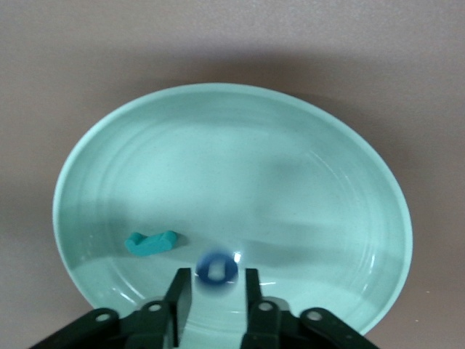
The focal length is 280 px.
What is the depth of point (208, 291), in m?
0.198
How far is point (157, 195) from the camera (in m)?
0.169
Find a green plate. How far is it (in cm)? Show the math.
Position in the image: (313, 166)
Edges: (55, 235), (403, 195)
Span in the image = sqrt((403 - 55)^2 + (235 - 195)^2) = 350 px
True span: about 18.4 cm
Depth = focal length * true span / span in the image = 280 * 18.4 / 350 = 14.7 cm
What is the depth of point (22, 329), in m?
0.249
